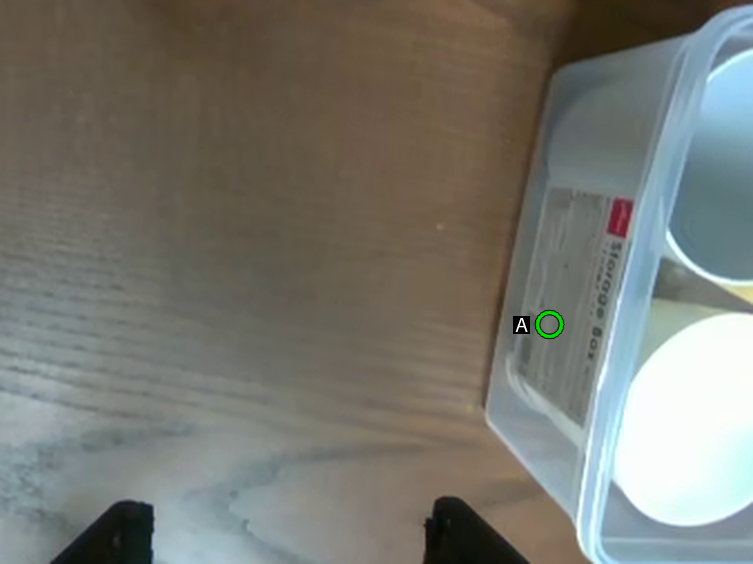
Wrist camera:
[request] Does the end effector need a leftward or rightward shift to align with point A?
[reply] right
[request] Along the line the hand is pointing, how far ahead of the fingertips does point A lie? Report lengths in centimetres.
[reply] 16.9 cm
